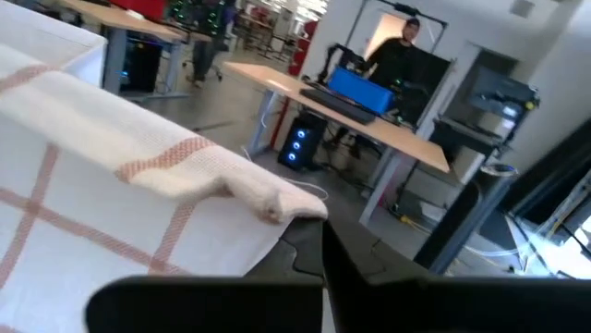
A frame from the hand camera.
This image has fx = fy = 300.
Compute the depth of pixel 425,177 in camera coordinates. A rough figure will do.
4.0 m
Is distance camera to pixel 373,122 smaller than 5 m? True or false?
true
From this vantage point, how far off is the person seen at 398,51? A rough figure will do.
3.4 m
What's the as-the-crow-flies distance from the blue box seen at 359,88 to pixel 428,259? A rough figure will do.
1.6 m
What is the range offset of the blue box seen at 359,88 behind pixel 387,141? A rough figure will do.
0.4 m
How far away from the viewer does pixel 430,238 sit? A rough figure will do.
1.5 m
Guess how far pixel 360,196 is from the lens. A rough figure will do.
3.3 m
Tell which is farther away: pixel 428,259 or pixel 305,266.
pixel 428,259
